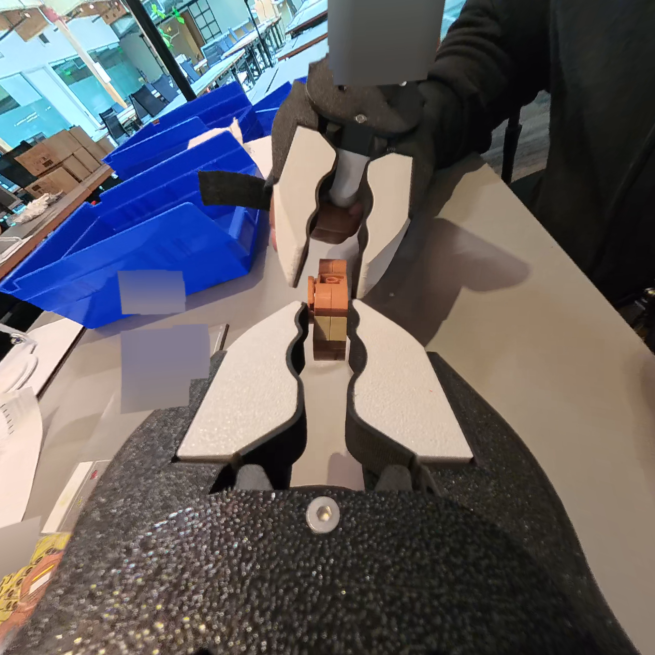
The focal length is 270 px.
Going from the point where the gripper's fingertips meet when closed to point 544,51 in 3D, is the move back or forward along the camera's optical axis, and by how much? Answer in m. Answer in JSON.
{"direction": "forward", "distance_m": 0.113}

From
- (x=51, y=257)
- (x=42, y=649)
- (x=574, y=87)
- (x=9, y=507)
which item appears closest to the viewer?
(x=42, y=649)

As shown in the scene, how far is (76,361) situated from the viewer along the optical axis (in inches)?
14.23

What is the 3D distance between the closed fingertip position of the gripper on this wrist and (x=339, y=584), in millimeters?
113

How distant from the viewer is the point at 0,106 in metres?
4.122

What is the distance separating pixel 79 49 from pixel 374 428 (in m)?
7.651

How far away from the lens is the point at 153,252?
0.296 m

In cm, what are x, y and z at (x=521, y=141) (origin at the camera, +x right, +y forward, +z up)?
(106.9, 151.7, 102.7)

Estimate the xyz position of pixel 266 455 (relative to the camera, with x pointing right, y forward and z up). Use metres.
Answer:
(-0.015, 0.067, -0.031)

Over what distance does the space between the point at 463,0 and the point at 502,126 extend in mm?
1981

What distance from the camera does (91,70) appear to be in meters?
4.680

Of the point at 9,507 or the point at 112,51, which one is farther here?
the point at 112,51

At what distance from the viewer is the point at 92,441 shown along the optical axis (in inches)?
10.24

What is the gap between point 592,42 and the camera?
0.532 ft

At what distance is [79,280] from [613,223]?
48.7 centimetres

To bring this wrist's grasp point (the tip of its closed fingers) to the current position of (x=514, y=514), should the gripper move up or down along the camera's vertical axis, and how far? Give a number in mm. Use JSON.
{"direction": "down", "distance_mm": 47}

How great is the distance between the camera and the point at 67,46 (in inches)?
181.69

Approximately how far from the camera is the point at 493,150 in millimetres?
1525

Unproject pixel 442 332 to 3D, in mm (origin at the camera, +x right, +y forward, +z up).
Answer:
(84, 201, -4)

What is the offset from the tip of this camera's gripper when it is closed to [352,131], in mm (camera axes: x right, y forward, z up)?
(16, 23, 107)

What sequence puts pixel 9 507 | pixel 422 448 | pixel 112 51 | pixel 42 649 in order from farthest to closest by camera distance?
pixel 112 51, pixel 9 507, pixel 422 448, pixel 42 649

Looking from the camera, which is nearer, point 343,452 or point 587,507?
point 587,507

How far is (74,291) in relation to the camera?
333 mm

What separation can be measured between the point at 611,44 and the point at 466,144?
16.5 centimetres

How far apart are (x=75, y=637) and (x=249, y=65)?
20.534 feet

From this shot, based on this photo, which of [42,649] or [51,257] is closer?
[42,649]

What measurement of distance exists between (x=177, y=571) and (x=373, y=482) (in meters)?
0.138
